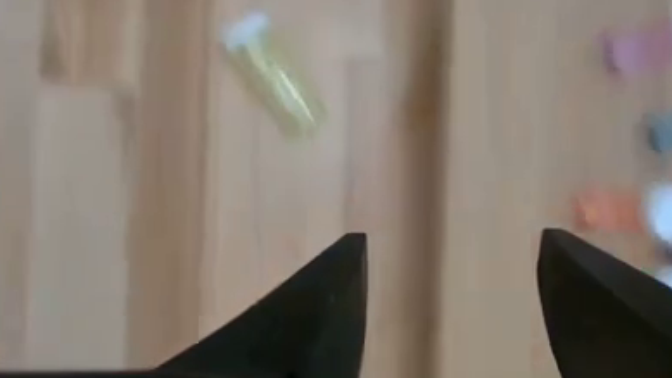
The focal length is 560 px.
**Question:** Can you tell how far the spot at pixel (12, 313) is from the camera in cm? Format: JSON
**Answer:** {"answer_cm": 29.0}

**Question:** Check whether the distance from the camera to the spot at pixel (12, 296) exceeds 10 cm. Format: JSON
**Answer:** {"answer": true}

**Question:** Estimate depth: the spot at pixel (132, 204). Report lengths in cm. Format: JSON
**Answer:** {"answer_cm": 30.0}

**Question:** The spot at pixel (489, 221) — depth in cm? Format: JSON
**Answer:** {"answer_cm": 29.4}

**Question:** Please give distance of the spot at pixel (12, 313) from the spot at pixel (489, 221). Report lengths in cm. Format: JSON
**Answer:** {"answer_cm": 24.0}

**Question:** From where this photo was taken, how far away is the spot at pixel (90, 57) in cm? Format: JSON
**Answer:** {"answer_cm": 29.5}

**Question:** What distance separates the spot at pixel (372, 145) from the camera in cm? Format: JSON
**Answer:** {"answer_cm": 32.6}

**Question:** Give me the depth of the spot at pixel (158, 145). Report lengths in cm. Format: JSON
**Answer:** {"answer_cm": 30.2}

